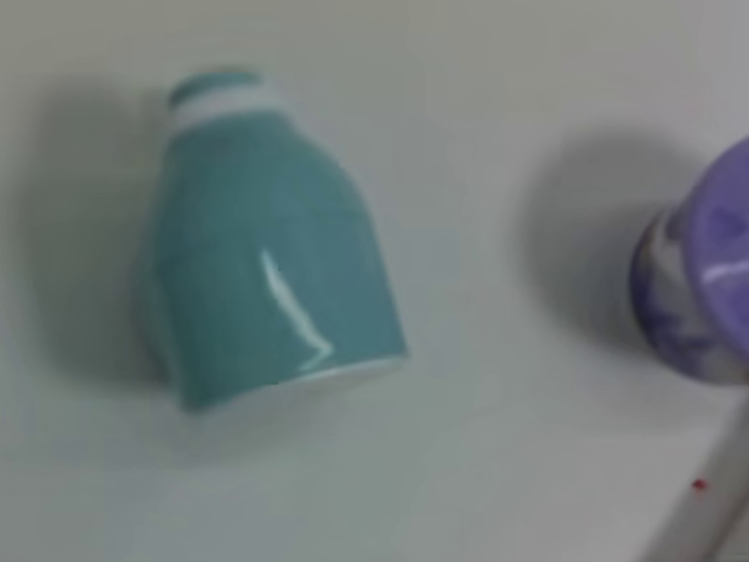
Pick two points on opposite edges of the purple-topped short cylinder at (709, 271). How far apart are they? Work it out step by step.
Real span ≈ 6.6 cm
Endpoints: (709, 169), (709, 382)
Apparent span = 382 - 169 = 213 px
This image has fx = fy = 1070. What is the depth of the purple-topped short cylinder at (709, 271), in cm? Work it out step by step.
Distance = focal length * real span / apparent span = 1070 * 6.6 / 213 = 33.2 cm
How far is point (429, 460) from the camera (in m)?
0.348
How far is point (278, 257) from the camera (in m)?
0.273
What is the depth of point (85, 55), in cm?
38.1
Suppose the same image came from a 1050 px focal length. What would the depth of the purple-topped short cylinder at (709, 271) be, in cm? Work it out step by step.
Distance = focal length * real span / apparent span = 1050 * 6.6 / 213 = 32.5 cm
